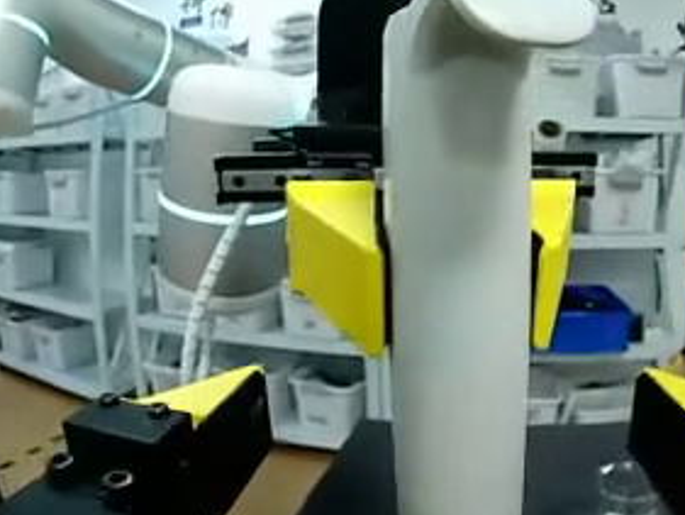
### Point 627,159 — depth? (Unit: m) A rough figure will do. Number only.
1.46

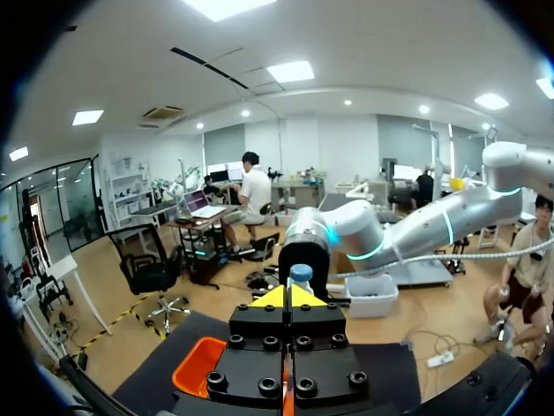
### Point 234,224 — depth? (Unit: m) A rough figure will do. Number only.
2.46

